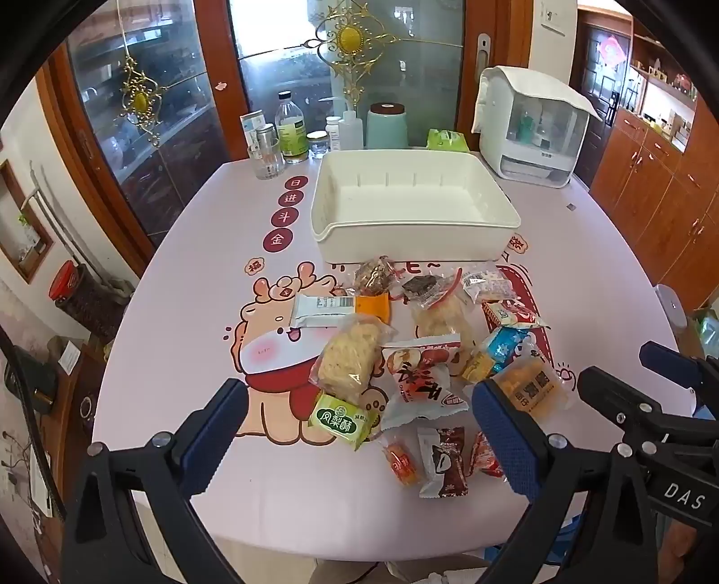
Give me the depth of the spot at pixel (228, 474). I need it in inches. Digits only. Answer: 10
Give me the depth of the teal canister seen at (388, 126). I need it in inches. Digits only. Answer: 22
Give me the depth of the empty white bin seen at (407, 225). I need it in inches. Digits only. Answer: 14
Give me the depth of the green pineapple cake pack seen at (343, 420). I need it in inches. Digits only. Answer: 11
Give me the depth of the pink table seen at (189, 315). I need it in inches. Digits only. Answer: 15
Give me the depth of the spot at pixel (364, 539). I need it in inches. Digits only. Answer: 8
